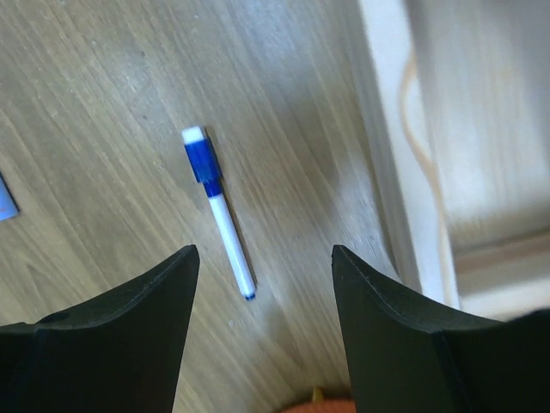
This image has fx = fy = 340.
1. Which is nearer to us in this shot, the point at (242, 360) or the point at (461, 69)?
The point at (461, 69).
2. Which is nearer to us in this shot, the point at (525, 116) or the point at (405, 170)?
The point at (405, 170).
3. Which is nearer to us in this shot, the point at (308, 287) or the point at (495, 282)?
The point at (495, 282).
